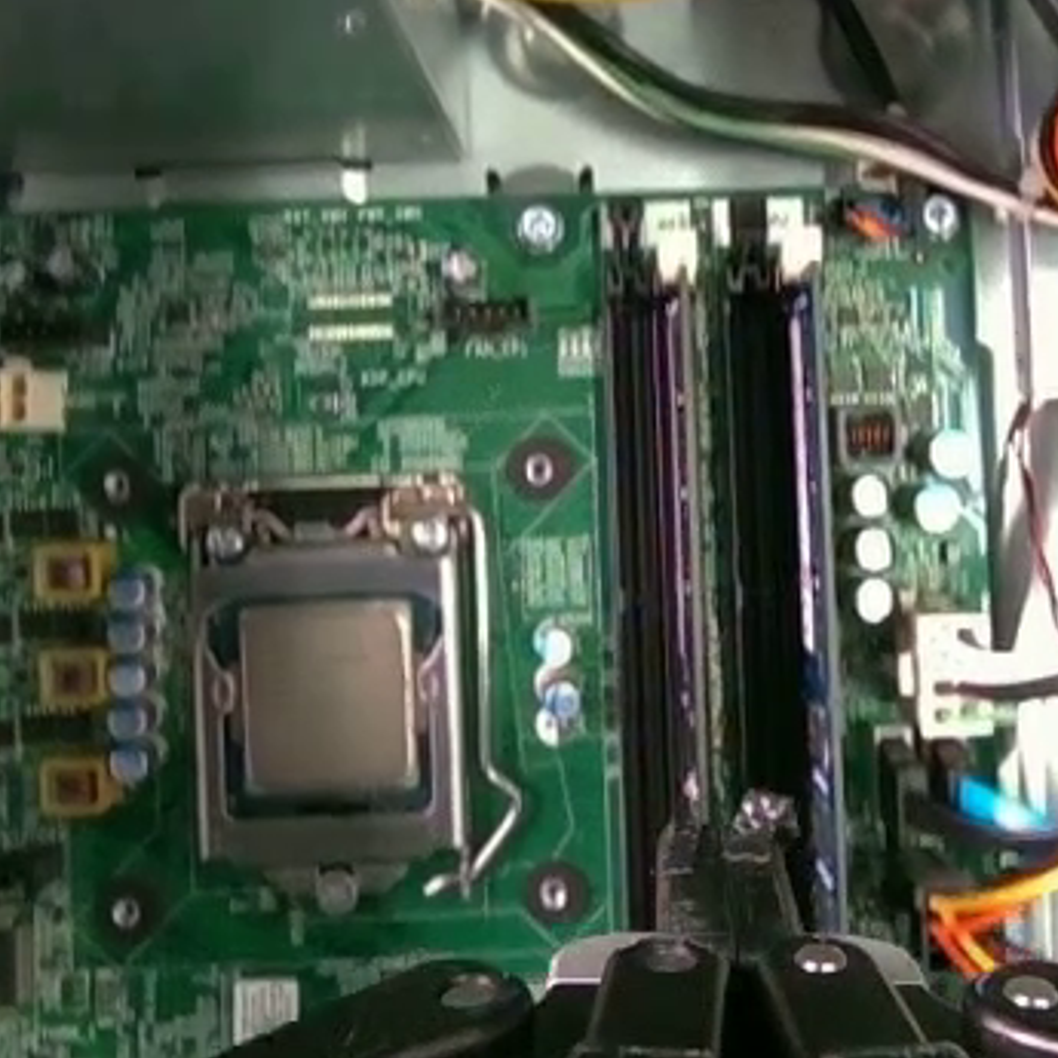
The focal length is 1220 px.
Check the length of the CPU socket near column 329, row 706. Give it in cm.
About 6.6 cm
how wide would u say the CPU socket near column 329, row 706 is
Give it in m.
About 0.046 m
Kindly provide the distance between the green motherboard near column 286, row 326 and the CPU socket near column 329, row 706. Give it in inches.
About 2.7 in
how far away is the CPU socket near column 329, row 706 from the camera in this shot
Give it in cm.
About 20.9 cm
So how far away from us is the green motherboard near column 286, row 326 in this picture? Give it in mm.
About 218 mm
